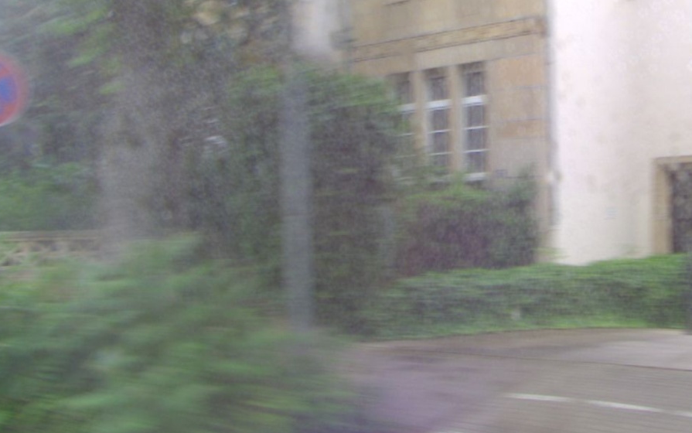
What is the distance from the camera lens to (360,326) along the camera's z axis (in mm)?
9259

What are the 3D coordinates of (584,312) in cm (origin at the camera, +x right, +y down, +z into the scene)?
(339, 132, 1040)

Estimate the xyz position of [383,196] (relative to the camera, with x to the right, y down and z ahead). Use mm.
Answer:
(465, -234, 9090)

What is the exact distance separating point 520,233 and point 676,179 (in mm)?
6956

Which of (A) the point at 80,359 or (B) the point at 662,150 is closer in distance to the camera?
(A) the point at 80,359

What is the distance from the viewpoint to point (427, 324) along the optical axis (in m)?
9.54

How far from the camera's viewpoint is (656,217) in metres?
18.1

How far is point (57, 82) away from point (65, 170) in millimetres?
5964

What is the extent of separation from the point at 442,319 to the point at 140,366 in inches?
207

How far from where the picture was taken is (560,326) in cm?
1000

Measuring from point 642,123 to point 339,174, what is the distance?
1240 centimetres

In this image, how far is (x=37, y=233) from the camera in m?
12.9

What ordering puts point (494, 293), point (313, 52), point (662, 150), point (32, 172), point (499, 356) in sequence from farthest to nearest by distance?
point (662, 150)
point (32, 172)
point (494, 293)
point (499, 356)
point (313, 52)

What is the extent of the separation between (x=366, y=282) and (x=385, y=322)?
20.6 inches

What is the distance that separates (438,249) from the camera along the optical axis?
49.9 feet

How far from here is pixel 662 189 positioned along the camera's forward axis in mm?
18129

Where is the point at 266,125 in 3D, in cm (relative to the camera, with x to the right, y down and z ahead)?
(-87, -99, 903)

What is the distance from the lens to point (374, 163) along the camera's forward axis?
349 inches

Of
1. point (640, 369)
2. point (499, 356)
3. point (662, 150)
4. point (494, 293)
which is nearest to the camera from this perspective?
point (640, 369)

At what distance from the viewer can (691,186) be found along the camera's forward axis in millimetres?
17948

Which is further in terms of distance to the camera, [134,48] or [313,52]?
[134,48]

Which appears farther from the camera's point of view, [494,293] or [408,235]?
[408,235]

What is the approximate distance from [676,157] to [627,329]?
8.88 metres
